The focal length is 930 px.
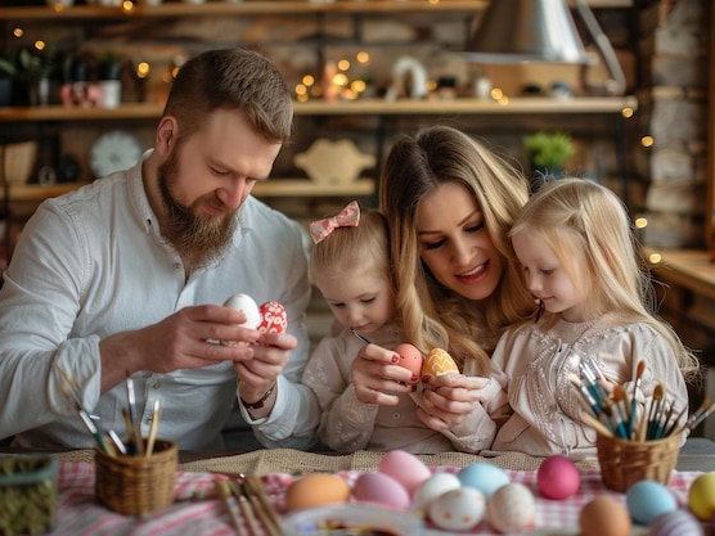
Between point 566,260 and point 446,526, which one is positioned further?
point 566,260

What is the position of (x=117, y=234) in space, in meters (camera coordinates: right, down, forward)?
(-0.54, -0.08, 2.11)

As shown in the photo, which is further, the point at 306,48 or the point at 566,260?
the point at 306,48

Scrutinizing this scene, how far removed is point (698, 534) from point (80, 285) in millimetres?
1393

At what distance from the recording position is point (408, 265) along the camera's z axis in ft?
6.70

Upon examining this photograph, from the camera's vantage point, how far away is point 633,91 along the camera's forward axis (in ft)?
14.9

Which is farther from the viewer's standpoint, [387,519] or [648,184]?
[648,184]

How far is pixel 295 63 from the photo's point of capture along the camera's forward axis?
481 centimetres

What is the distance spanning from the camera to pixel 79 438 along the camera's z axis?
7.11 feet

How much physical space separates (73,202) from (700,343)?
2393 millimetres

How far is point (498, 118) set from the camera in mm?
4834

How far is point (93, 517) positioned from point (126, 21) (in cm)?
394

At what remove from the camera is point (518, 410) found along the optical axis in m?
1.89

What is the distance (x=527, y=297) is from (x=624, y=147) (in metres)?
2.86

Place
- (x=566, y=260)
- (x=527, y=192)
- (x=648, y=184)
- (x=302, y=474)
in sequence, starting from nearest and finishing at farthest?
(x=302, y=474)
(x=566, y=260)
(x=527, y=192)
(x=648, y=184)

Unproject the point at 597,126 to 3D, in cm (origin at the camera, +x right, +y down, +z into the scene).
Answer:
(124, -73, 478)

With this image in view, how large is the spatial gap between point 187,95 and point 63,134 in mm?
3105

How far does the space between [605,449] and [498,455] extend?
35 centimetres

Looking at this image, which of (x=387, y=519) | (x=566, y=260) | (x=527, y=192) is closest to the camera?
(x=387, y=519)

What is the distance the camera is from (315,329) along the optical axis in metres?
4.73

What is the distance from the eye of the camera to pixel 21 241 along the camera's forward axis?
6.76ft

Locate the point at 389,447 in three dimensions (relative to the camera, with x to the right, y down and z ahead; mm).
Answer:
(70, 398, 2054)

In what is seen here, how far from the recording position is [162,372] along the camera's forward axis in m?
1.73
